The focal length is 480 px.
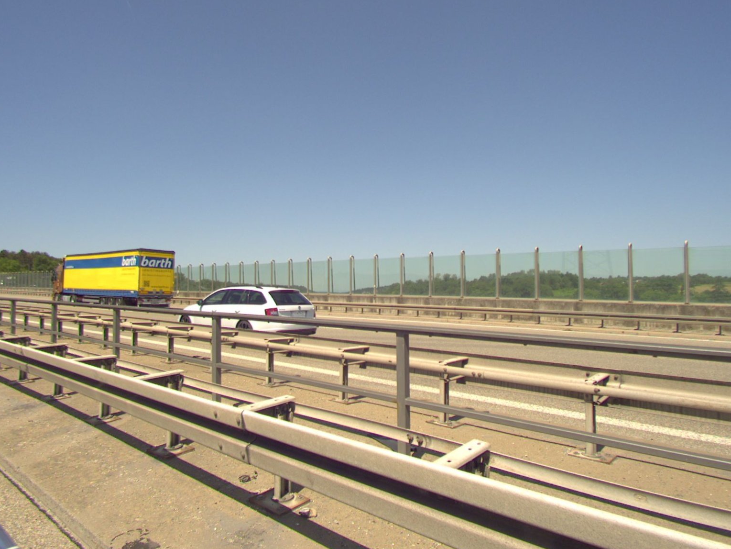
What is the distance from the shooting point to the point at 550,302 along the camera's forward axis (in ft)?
75.1

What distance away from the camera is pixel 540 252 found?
76.6 ft

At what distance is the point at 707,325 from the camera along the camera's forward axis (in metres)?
18.8

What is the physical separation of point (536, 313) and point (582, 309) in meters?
2.04

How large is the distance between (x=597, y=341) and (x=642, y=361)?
16.0 ft

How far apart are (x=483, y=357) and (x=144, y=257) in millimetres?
26358

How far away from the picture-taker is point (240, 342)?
6592mm

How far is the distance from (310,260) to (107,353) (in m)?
24.4

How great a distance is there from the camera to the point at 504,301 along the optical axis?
957 inches

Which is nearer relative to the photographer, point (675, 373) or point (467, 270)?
point (675, 373)

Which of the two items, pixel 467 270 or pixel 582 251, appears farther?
pixel 467 270

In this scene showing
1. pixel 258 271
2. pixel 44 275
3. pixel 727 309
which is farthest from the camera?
pixel 44 275

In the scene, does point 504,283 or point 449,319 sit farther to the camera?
point 504,283

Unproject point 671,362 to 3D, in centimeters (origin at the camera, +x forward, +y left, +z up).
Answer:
(1084, -678, -188)

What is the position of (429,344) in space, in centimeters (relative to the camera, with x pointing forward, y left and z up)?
(871, -114, -124)

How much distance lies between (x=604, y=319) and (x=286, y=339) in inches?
695

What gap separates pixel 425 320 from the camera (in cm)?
874

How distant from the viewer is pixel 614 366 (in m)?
9.87

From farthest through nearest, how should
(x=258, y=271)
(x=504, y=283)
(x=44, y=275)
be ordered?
(x=44, y=275)
(x=258, y=271)
(x=504, y=283)

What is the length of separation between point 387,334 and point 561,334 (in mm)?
12530

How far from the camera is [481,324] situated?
914 inches

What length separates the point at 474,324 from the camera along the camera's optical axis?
2340 cm

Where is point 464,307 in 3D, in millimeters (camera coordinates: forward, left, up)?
(25778, -5268, -1716)
